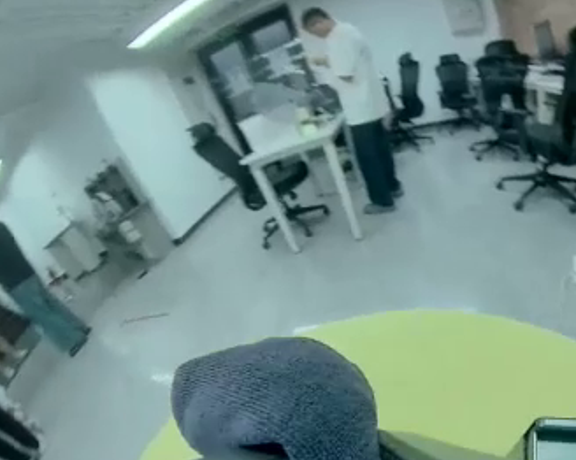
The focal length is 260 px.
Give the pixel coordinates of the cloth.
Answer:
(301, 429)

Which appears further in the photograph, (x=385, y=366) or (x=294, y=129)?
(x=294, y=129)

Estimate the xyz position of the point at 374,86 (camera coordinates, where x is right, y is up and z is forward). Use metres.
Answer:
(0.578, 1.067, 1.854)

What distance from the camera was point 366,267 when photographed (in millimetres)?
1579

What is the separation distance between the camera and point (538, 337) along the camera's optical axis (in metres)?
0.167

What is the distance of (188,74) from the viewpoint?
4664mm

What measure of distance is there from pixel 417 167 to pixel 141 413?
10.746 ft

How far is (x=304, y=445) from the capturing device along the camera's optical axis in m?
0.062

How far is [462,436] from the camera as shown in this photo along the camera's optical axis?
134 millimetres

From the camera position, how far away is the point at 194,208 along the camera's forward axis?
401.2 cm

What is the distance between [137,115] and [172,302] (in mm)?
2696

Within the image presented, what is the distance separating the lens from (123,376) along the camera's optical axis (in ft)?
5.471

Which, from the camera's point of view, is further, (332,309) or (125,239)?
(125,239)

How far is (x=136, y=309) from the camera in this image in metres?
2.520

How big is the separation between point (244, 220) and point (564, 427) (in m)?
3.322

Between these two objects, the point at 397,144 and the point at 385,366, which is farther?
the point at 397,144

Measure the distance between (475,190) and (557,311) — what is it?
55.08 inches

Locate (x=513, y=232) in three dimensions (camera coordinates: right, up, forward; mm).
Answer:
(1367, 62, 1305)
